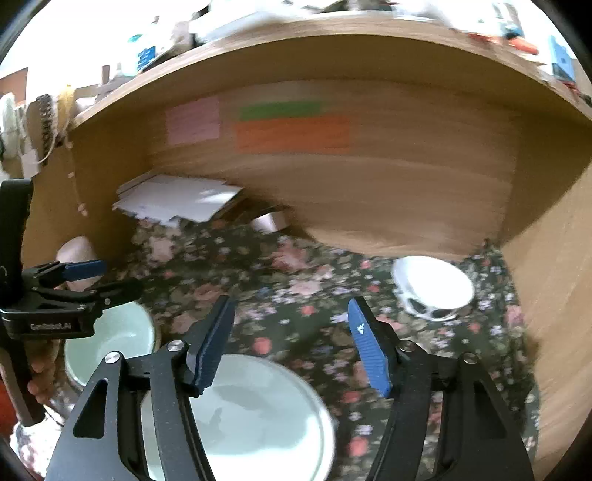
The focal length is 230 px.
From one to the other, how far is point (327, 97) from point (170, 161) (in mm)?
369

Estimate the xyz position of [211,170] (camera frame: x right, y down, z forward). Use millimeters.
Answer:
(-160, -154, 437)

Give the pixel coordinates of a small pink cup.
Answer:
(77, 254)

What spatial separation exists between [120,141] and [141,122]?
0.253 ft

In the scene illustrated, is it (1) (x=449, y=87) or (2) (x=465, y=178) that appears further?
(2) (x=465, y=178)

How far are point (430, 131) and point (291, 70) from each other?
0.224m

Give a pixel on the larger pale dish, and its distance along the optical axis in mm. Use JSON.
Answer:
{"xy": [251, 418], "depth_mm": 196}

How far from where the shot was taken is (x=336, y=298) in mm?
356

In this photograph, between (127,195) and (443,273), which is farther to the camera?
(127,195)

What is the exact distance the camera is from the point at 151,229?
14.40 inches

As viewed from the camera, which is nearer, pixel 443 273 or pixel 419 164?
pixel 419 164

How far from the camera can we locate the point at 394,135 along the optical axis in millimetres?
297

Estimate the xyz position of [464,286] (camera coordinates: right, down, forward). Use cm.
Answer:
(29.3, 6.8, 29.5)

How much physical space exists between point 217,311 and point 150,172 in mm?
526

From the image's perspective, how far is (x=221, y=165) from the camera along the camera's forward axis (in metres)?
0.423

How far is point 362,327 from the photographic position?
3.62 inches

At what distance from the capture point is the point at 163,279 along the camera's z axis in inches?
15.49

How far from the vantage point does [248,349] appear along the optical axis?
0.284 metres

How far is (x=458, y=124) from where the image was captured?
24.4 centimetres
